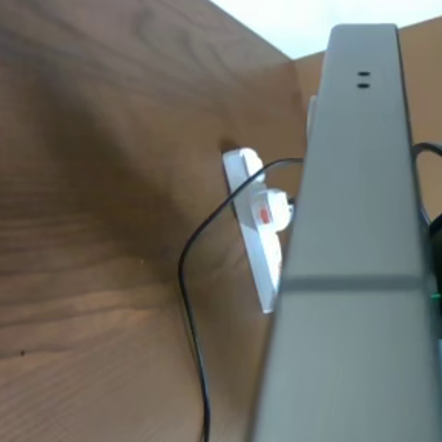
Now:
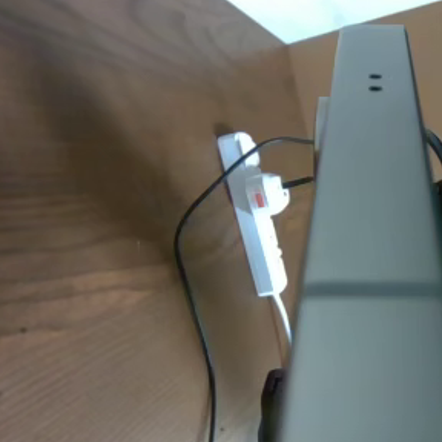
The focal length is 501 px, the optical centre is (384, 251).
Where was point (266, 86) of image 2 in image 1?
[271, 101]
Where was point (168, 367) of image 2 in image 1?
[170, 387]
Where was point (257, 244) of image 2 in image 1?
[262, 261]
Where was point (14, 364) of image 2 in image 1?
[12, 388]
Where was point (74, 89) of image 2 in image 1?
[77, 109]
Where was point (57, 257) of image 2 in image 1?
[58, 277]
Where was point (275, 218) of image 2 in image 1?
[280, 233]
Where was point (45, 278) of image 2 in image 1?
[45, 299]
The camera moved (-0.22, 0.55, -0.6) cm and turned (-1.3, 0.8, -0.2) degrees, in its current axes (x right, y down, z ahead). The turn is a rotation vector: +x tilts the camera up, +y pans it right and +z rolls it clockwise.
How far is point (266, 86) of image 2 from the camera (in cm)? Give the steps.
In image 1: (271, 101)
Lens distortion: small
With the camera's turn undone = (271, 101) rotated by (1.3, -0.8, 0.2) degrees = (263, 88)
Shift in x = 263 − 266 = -3 px, too small to triangulate
Depth ≈ 83.3 cm
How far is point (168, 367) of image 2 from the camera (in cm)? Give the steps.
In image 1: (170, 387)
Lens distortion: small
With the camera's turn undone = (170, 387) rotated by (1.3, -0.8, 0.2) degrees = (163, 375)
Shift in y = 375 − 367 = 8 px, too small to triangulate
Depth ≈ 42.6 cm
